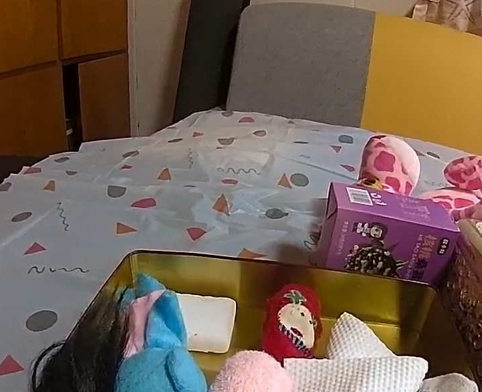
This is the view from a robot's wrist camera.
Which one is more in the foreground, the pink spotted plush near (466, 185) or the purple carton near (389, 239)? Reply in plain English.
Of the purple carton near (389, 239) and the pink spotted plush near (466, 185), the one nearer the lens is the purple carton.
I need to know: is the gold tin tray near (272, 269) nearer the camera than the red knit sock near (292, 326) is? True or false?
false
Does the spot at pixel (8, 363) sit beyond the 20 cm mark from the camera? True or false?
true
